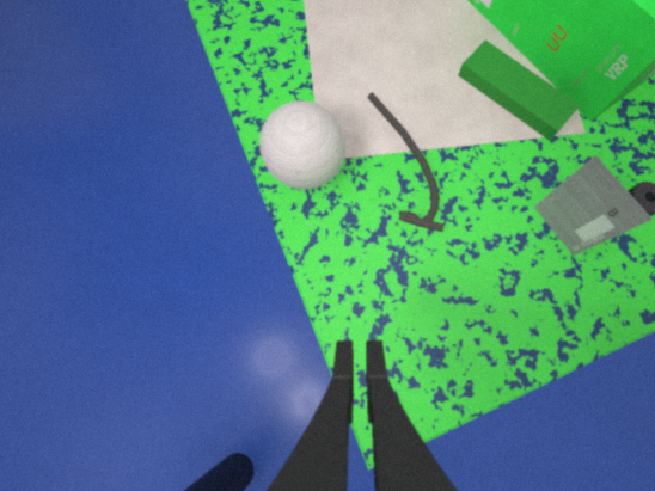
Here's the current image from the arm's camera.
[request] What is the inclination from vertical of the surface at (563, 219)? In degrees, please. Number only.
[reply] 0
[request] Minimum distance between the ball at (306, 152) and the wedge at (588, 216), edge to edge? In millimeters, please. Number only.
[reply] 140
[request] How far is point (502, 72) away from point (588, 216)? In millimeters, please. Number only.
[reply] 133
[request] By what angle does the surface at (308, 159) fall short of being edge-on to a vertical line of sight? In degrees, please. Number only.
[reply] 41
